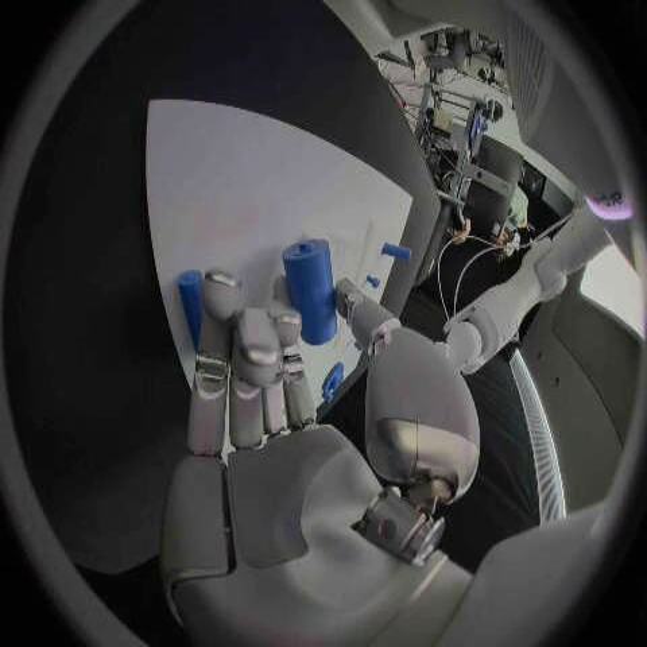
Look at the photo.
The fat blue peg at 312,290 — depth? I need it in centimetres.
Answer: 13.1 cm
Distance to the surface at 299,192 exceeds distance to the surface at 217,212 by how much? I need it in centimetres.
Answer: 3.5 cm
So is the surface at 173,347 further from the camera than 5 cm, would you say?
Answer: Yes
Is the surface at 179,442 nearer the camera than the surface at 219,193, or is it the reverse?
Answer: The surface at 219,193
